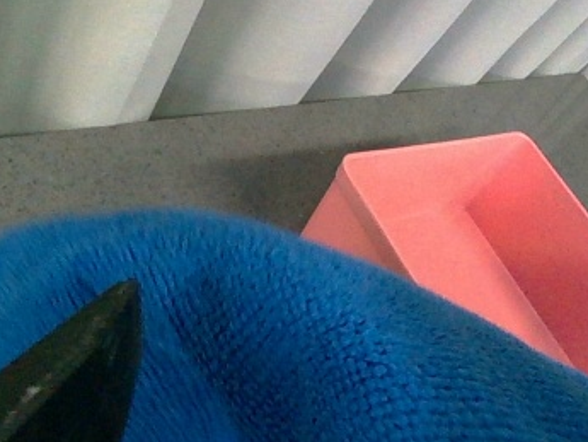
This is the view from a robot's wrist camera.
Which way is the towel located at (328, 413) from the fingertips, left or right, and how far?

1.3 cm to the left.

